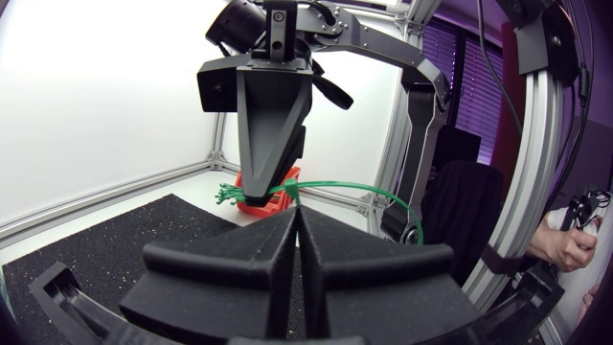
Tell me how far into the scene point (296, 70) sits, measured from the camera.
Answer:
The camera is 135 millimeters from point (296, 70).
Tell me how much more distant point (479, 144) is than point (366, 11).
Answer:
Close to 714 millimeters.
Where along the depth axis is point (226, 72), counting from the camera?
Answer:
165 millimeters or so.
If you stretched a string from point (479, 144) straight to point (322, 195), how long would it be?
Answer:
1593 millimeters
